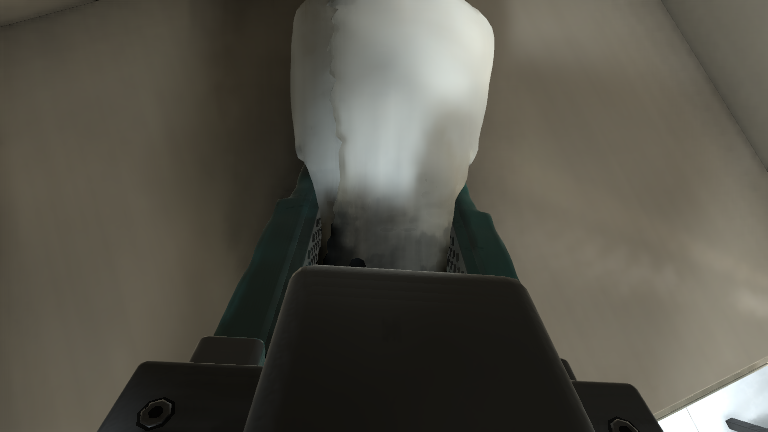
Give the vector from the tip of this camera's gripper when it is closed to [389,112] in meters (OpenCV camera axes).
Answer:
(0.002, -0.015, -0.052)

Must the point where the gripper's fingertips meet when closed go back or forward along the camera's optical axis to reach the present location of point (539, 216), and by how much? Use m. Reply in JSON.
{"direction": "forward", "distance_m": 0.025}

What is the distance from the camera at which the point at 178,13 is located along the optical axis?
20.5 centimetres

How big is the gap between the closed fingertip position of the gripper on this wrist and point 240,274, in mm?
78

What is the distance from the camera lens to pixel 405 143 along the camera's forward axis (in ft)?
0.38

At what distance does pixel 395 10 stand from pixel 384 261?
0.259 ft

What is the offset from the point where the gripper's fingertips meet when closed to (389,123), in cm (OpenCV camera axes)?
(0.2, -1.2, -5.3)

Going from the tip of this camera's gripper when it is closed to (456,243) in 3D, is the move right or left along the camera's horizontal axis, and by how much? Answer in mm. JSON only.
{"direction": "right", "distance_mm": 23}

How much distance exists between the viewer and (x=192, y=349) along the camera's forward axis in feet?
0.56

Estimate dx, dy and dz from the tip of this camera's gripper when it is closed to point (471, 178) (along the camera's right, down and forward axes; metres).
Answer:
(0.044, -0.003, 0.027)

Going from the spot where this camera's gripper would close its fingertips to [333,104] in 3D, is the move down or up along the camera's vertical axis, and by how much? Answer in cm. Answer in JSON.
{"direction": "up", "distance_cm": 1.9}

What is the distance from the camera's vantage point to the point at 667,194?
0.654ft

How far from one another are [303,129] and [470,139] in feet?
0.18

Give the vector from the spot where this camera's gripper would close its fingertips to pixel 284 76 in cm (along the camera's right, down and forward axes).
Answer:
(-5.1, -5.6, 3.3)

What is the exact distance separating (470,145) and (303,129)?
5.5cm

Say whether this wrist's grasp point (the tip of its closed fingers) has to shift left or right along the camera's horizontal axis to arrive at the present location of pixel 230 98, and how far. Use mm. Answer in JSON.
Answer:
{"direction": "left", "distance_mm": 77}

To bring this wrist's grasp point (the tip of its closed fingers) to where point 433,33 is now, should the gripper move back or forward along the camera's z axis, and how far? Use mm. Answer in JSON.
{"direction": "back", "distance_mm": 46}

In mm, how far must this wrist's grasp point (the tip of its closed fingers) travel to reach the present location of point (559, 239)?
93

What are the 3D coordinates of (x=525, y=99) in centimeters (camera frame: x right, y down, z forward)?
(7.5, -6.2, 20.6)

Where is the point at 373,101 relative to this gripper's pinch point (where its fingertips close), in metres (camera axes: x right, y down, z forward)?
(-0.003, -0.019, -0.051)
